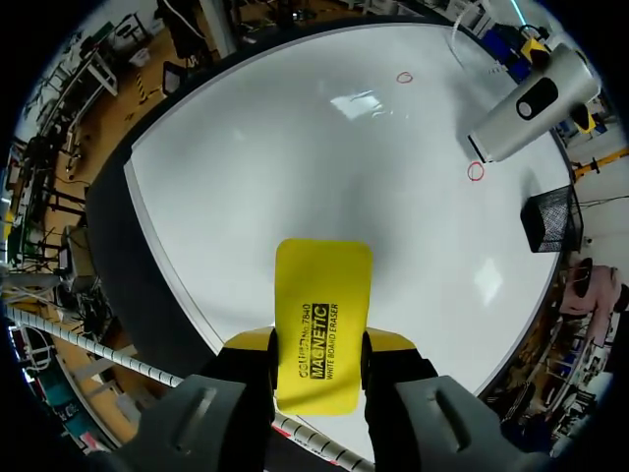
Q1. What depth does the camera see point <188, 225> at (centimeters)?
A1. 18 cm, roughly.

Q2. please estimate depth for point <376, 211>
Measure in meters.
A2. Approximately 0.18 m.

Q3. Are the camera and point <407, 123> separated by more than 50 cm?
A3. no

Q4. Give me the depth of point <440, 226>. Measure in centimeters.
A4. The camera is 19 cm from point <440, 226>.

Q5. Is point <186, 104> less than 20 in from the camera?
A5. yes

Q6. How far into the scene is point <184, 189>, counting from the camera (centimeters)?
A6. Roughly 18 cm from the viewpoint.

